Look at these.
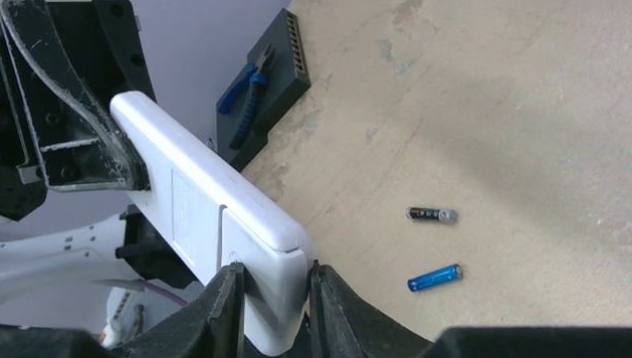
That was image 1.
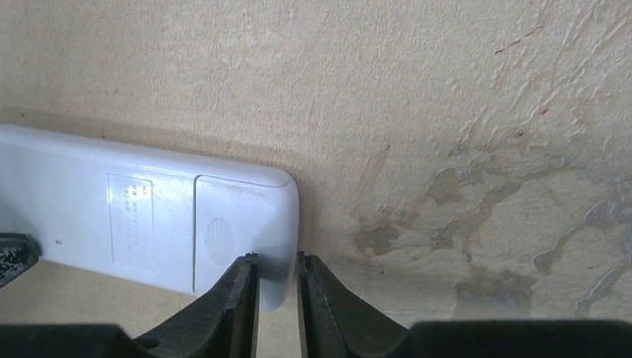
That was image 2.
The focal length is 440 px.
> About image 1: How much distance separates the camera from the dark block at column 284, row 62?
0.577m
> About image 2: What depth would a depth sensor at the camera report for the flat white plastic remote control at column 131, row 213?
0.155m
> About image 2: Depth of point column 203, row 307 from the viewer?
0.094m
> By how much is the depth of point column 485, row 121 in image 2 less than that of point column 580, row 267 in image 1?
0.120m
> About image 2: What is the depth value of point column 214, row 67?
0.153m
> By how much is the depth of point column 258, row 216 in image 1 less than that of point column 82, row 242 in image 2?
0.024m
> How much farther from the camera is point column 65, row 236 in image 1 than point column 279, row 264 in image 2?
0.312m
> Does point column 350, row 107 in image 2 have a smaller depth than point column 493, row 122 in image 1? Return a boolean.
True
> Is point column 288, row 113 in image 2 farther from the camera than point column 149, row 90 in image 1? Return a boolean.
False
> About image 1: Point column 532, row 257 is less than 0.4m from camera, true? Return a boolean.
True
